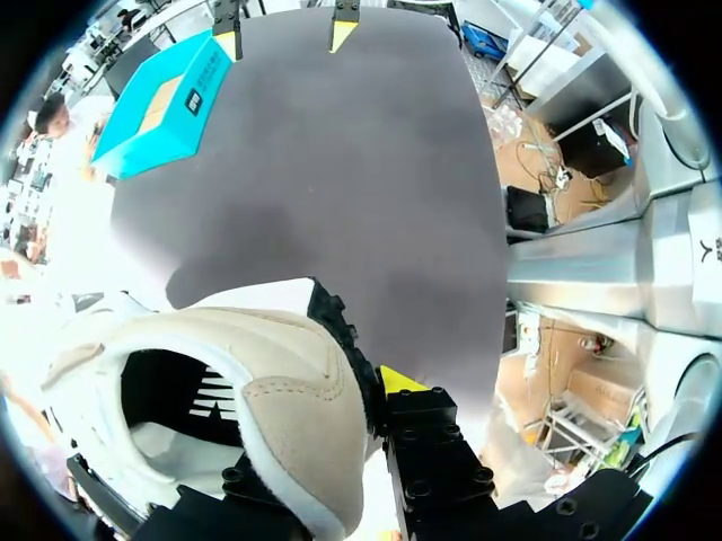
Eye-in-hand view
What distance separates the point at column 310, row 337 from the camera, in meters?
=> 0.079 m
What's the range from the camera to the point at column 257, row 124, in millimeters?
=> 386 mm
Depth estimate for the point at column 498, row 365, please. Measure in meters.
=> 0.405 m
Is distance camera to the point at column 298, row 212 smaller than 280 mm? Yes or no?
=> no
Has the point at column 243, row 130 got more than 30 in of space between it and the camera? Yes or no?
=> no
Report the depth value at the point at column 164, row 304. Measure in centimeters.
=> 37.3 cm
